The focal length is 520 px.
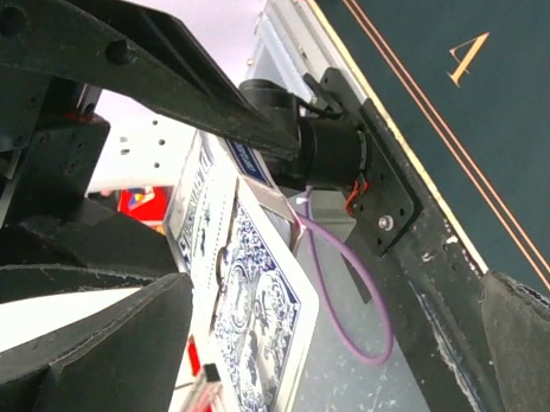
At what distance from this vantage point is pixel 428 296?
1.329 feet

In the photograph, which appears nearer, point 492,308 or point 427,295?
point 492,308

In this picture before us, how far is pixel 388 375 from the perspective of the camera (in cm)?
44.4

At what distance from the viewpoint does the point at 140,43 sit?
0.199 metres

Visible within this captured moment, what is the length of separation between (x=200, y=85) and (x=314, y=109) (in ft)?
1.016

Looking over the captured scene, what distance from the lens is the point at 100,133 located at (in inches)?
8.95

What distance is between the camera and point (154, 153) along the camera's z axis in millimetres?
417

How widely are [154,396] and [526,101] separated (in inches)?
11.98

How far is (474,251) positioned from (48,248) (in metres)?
0.283

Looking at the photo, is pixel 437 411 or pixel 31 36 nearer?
pixel 31 36

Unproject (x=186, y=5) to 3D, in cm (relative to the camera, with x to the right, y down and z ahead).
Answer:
(-10.6, -24.5, 65.1)

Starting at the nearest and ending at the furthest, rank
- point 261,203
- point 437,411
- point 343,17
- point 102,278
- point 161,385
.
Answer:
point 161,385 → point 261,203 → point 102,278 → point 437,411 → point 343,17

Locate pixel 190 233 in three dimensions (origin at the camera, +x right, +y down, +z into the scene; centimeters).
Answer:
(-3.3, 1.1, 20.7)

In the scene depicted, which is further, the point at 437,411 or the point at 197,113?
the point at 437,411

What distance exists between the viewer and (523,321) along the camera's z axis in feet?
0.351

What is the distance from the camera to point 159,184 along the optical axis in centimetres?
41.4

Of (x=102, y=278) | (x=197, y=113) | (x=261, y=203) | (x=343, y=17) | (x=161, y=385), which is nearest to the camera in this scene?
(x=161, y=385)

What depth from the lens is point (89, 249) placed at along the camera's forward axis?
0.689 ft

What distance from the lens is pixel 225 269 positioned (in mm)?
172

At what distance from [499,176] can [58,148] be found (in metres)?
0.276

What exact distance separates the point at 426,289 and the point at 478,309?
0.054 m

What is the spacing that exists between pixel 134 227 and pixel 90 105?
5.5 cm

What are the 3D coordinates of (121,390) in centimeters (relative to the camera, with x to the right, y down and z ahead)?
(-3.0, 3.6, 10.5)
